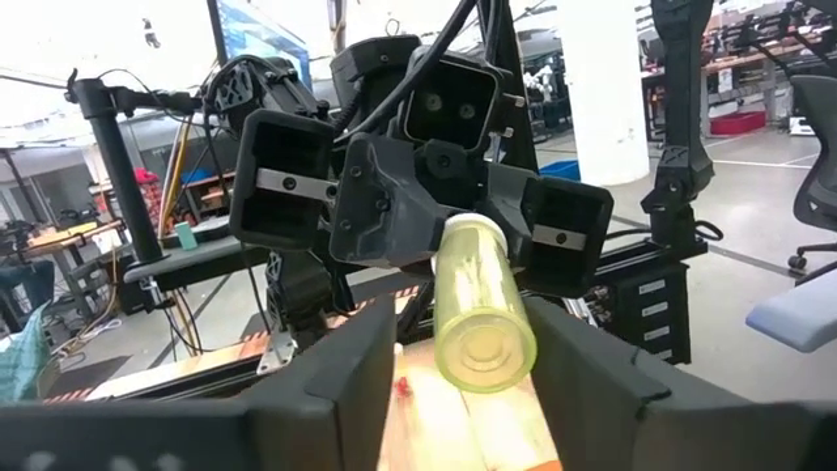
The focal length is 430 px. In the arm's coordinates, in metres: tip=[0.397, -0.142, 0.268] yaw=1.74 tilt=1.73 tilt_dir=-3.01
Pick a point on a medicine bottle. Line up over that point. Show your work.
Medicine bottle: pixel (483, 314)
Going straight down, the gripper lands at: (461, 313)
Gap right in the picture ~ 0.004 m
Gap up in the picture ~ -0.020 m
Picture right, in the arm's axes = (cos(yaw), sin(yaw)) = (cos(1.74), sin(1.74)) = (-0.168, 0.986)
Picture up, in the arm's axes = (-sin(yaw), cos(yaw)) = (-0.986, -0.168)
Move = gap right * picture right + gap up * picture up = 0.004 * (-0.168, 0.986) + (-0.020) * (-0.986, -0.168) = (0.019, 0.007) m
New position = tip + move = (0.397, -0.142) + (0.019, 0.007) = (0.416, -0.135) m
Distance to move = sqrt(0.019**2 + 0.007**2) = 0.02025 m
Lined up before the move (within 0.02 m)? 0.02025 >= 0.02, so no
